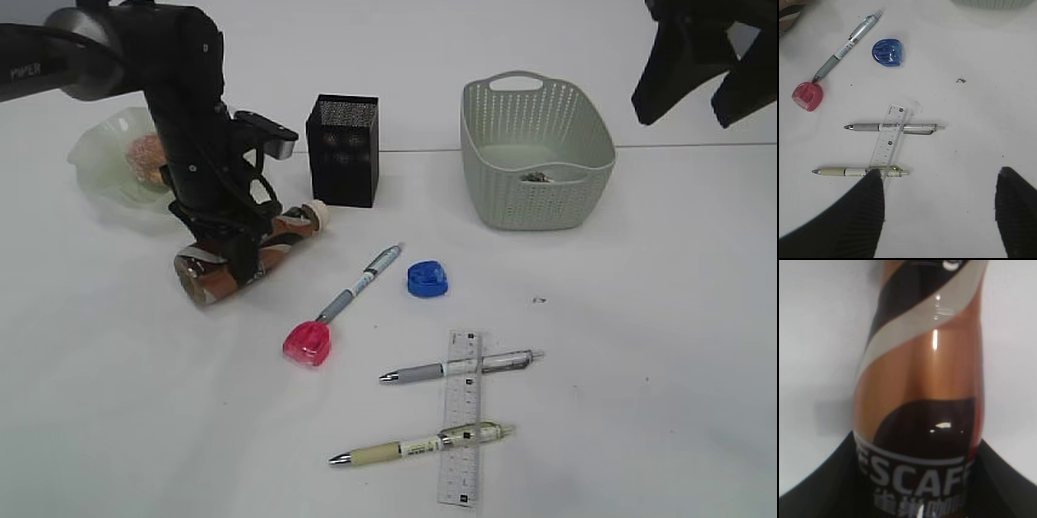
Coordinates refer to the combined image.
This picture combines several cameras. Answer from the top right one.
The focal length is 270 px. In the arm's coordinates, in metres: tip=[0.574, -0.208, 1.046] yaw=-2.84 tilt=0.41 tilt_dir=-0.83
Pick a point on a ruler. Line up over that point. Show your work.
Ruler: pixel (889, 142)
Where the gripper would land: (967, 127)
Error right in the image ≈ -0.112 m
Error up in the image ≈ -0.022 m
Image right, in the arm's axes = (cos(yaw), sin(yaw)) = (cos(-2.84), sin(-2.84)) = (-0.955, -0.297)
Image up, in the arm's axes = (-sin(yaw), cos(yaw)) = (0.297, -0.955)
Move = error right * image right + error up * image up = -0.112 * (-0.955, -0.297) + (-0.022) * (0.297, -0.955) = (0.100, 0.054) m
New position = tip + move = (0.574, -0.208) + (0.100, 0.054) = (0.674, -0.154) m
Length of the move = sqrt(0.100^2 + 0.054^2) = 0.114 m
Lined up before the move (within 0.02 m)? 0.114 >= 0.02, so no
